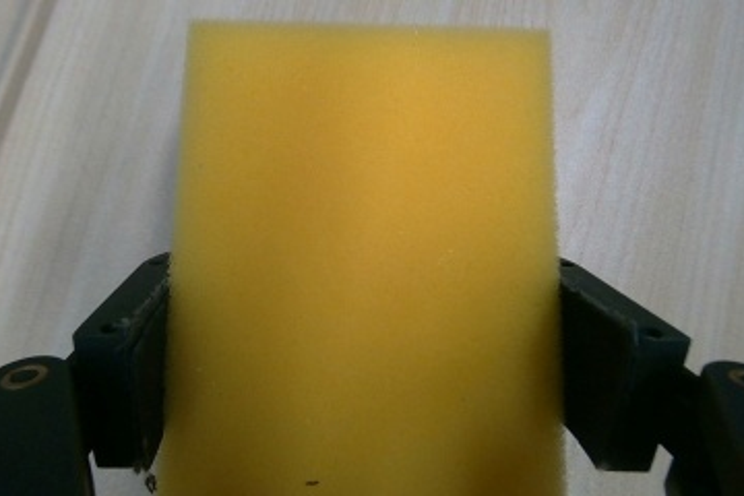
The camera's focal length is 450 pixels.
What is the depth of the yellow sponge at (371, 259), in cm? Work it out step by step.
True span: about 6.6 cm
Endpoints: (172, 259), (554, 259)
Span in the image = 554 - 172 = 382 px
Distance from the camera = focal length * true span / span in the image = 450 * 6.6 / 382 = 7.8 cm
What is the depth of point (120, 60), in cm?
12.7
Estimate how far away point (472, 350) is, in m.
0.074
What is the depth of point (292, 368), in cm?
7.3
